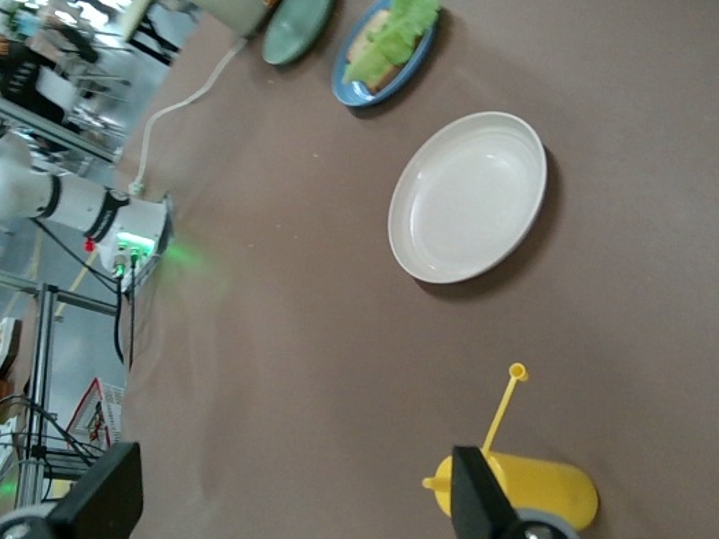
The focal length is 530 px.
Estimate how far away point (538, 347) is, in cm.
47.4
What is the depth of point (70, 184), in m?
1.146
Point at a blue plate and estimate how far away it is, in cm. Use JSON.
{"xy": [352, 95], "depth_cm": 79.7}
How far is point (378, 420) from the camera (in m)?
0.582
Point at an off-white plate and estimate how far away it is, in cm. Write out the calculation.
Position in the image: (468, 193)
Endpoints: (401, 265), (534, 131)
Apparent size = √((534 - 401)² + (265 - 131)²) = 189 px
Real size ≈ 19.6 cm
Depth = focal length · real size / apparent size = 530 · 19.6 / 189 = 55.0 cm
